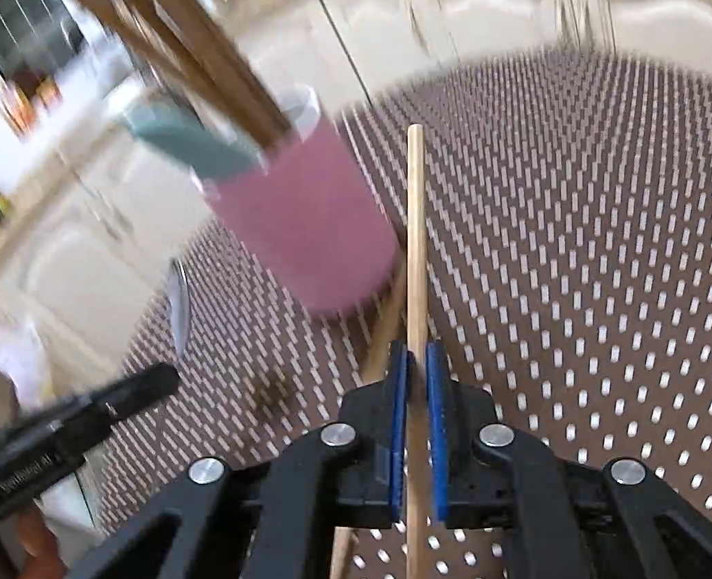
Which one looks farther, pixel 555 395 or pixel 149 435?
pixel 149 435

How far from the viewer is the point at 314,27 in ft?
3.392

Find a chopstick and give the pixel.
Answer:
(416,236)

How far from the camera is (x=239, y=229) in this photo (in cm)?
19.8

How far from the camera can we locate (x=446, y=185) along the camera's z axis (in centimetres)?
27.2

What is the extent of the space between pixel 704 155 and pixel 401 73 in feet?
3.220

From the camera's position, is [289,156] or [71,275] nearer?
[289,156]

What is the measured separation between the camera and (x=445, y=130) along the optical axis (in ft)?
1.031

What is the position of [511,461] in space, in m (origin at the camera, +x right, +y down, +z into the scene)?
(0.028, 0.033, 0.071)

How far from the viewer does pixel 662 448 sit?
0.405 feet

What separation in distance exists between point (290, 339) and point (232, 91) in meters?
0.144

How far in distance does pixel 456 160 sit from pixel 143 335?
0.293 m

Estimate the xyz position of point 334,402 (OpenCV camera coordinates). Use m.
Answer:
(-0.012, 0.057, 0.212)

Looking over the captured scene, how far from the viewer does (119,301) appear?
3.535 feet

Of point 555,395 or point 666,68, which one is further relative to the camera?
point 666,68

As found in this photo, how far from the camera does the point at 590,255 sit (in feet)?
0.626

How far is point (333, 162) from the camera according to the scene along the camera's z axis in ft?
0.646

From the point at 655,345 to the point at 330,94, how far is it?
1.206 metres
